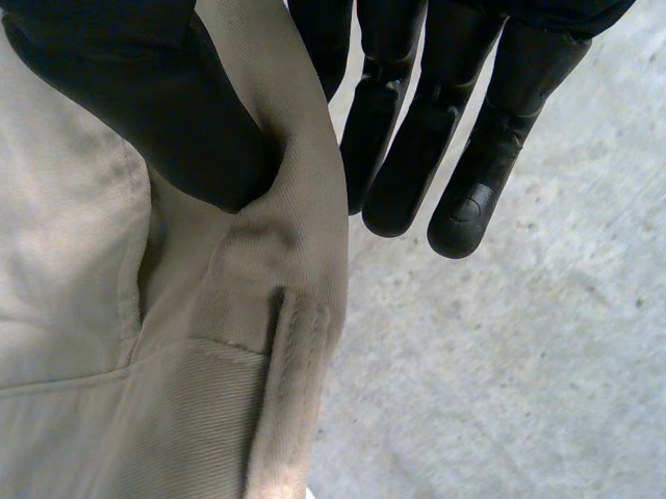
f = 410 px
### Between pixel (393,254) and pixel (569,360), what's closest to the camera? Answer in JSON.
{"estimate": "pixel (569,360)"}

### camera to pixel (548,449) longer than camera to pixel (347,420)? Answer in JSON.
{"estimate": false}

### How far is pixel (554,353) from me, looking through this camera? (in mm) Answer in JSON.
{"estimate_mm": 613}

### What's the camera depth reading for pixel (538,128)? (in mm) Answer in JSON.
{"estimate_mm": 668}

